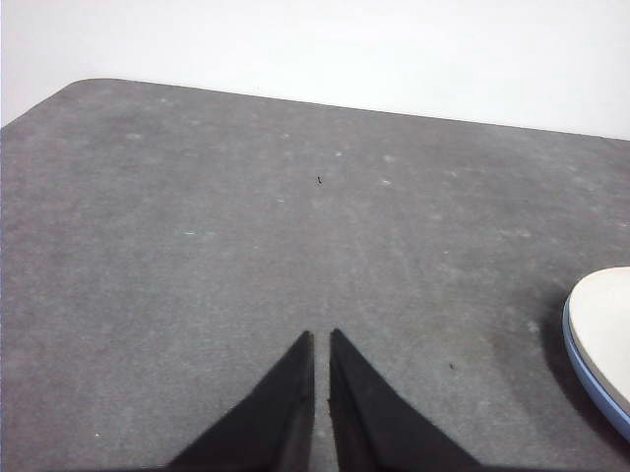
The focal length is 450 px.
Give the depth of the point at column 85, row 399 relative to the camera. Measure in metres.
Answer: about 0.230m
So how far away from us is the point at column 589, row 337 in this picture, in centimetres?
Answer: about 28.6cm
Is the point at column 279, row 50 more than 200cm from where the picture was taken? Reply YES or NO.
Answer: NO
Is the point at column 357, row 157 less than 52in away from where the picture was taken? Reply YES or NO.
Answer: YES
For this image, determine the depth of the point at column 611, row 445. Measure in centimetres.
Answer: about 24.8cm
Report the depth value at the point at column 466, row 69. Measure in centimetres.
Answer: about 70.0cm
